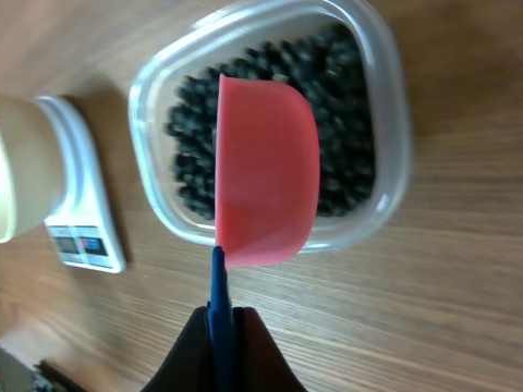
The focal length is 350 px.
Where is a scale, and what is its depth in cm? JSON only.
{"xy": [80, 223], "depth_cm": 42.9}
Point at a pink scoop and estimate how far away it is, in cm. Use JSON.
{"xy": [268, 156], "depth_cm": 11.1}
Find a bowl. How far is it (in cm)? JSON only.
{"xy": [248, 23], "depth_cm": 16.8}
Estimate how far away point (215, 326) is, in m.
0.08
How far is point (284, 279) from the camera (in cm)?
27.6
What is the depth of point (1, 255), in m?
0.77
